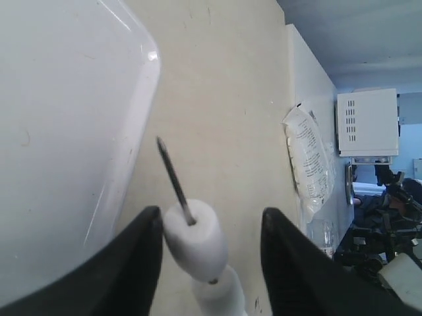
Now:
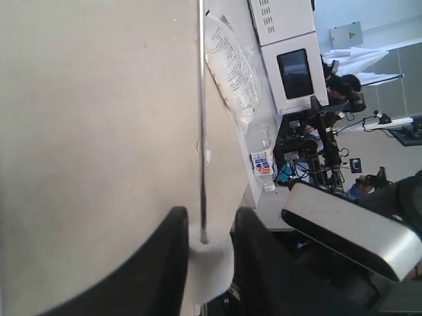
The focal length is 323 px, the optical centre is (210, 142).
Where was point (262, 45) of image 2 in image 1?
[340, 150]
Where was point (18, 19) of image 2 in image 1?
[175, 65]
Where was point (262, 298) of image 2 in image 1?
on the gripper
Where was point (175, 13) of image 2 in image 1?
[272, 97]
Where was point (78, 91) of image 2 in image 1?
[194, 126]
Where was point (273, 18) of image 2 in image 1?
[357, 129]
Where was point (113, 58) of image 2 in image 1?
[221, 113]
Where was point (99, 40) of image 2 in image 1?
[217, 97]
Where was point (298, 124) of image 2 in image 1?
[363, 242]
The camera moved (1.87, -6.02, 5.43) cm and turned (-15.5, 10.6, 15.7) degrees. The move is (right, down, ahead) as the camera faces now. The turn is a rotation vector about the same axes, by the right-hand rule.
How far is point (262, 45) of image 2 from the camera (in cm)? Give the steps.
Match in image 1: (340, 150)
Lens distortion: small
With the camera's turn undone = (340, 150) rotated by (15.5, -10.6, -15.7) degrees = (265, 36)
Disparity in y = 36 − 45 = -9 px, too small to triangulate
Depth ≈ 147.9 cm
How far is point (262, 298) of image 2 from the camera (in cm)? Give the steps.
Match in image 1: it moves with the camera, so can't triangulate
Depth ≈ 7.0 cm
